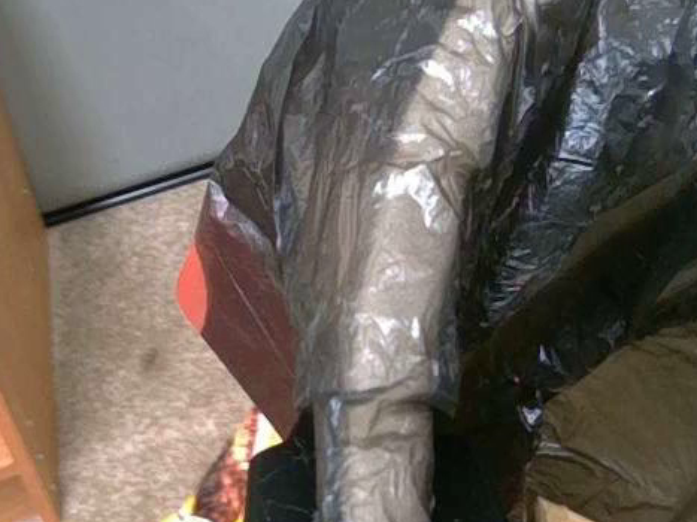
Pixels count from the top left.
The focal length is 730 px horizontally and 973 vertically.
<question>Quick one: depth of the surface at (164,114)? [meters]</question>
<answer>Estimated at 0.772m.</answer>
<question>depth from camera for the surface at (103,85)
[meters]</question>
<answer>Roughly 0.736m from the viewpoint.</answer>
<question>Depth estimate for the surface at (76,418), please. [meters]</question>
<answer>I'd estimate 0.626m.</answer>
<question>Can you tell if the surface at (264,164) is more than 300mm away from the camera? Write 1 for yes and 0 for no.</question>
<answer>0</answer>
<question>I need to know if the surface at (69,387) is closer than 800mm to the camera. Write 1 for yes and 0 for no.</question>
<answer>1</answer>
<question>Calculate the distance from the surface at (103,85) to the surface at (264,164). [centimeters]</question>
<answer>Around 63.1cm, point to point.</answer>
